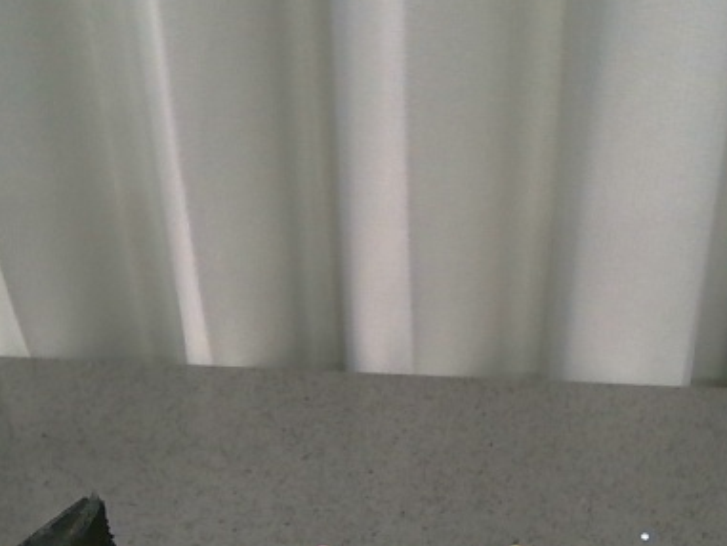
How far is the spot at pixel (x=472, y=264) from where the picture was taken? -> 0.618 m.
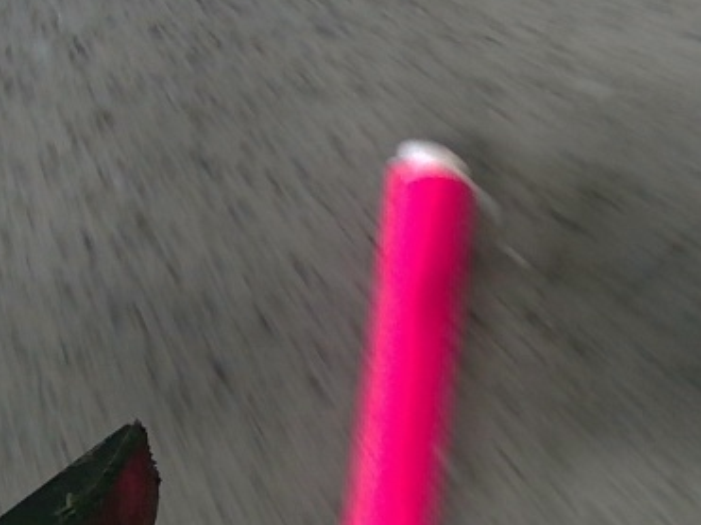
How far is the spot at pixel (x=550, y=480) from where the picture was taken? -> 0.158 m.
